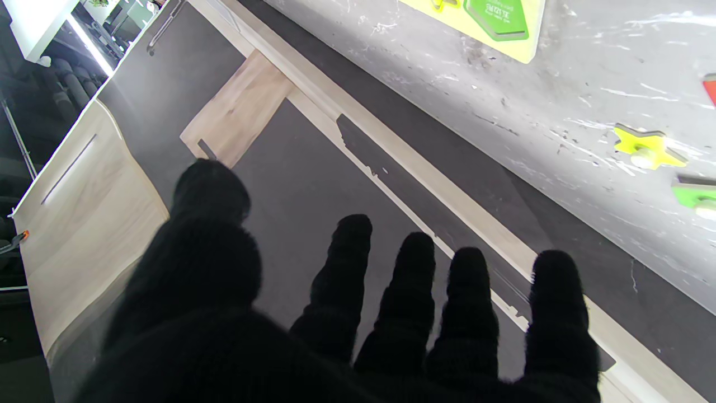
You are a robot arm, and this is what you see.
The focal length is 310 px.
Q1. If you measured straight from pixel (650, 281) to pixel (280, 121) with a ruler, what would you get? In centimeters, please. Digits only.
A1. 61.7

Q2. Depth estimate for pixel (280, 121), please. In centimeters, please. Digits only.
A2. 60.6

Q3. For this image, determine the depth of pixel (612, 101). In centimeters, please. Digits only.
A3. 18.1

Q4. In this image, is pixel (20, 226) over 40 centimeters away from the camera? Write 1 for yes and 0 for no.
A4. 1

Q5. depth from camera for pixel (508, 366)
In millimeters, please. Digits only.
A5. 451

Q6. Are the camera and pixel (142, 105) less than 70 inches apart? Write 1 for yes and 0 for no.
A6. 1

